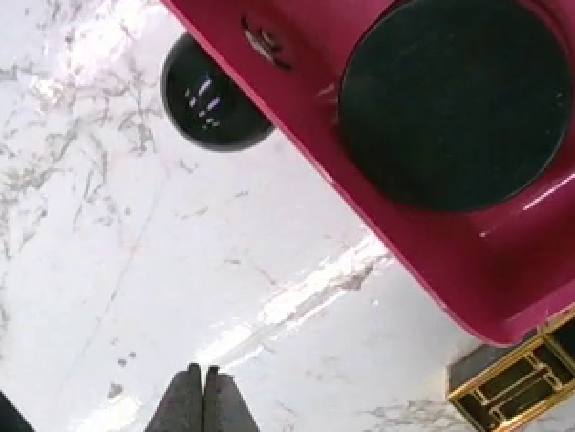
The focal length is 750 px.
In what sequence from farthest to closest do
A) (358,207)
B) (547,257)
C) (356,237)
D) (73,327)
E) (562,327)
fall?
(73,327)
(356,237)
(562,327)
(547,257)
(358,207)

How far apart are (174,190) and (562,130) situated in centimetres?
14.8

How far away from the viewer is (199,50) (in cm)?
17.1

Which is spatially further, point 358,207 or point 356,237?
point 356,237

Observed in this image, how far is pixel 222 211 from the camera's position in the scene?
0.871 ft

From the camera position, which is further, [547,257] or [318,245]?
[318,245]

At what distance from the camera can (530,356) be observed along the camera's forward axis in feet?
0.77

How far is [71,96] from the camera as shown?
0.27 meters

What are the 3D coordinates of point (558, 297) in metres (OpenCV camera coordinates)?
(0.057, 0.018, 0.164)

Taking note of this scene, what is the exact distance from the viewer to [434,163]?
0.523 ft

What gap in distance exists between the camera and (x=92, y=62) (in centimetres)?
26.0

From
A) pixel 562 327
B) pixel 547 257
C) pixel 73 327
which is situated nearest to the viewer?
pixel 547 257

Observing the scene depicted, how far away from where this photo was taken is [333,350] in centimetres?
27.1

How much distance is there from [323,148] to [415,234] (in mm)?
31

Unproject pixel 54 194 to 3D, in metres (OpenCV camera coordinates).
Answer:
(-0.088, -0.008, 0.277)

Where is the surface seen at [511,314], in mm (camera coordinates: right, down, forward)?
(50, 22, 171)

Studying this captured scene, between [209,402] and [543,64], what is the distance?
3.52 inches

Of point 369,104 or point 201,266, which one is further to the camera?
point 201,266

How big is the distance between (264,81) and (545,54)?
0.180 feet

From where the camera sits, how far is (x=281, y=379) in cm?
27.9

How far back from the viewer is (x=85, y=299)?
287 mm

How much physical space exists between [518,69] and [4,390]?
251mm

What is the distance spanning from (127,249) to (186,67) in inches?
4.74
